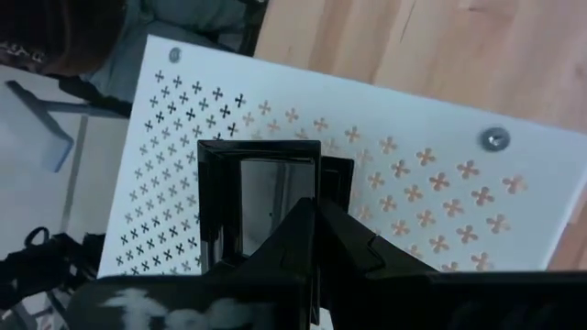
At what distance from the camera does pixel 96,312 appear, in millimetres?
36mm.
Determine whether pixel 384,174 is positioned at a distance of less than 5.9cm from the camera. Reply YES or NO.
NO.
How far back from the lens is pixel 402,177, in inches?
5.0in.
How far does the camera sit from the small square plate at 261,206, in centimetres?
13.7cm.
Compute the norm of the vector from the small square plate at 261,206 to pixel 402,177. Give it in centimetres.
6.3cm.
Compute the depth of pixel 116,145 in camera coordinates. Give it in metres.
1.549m.
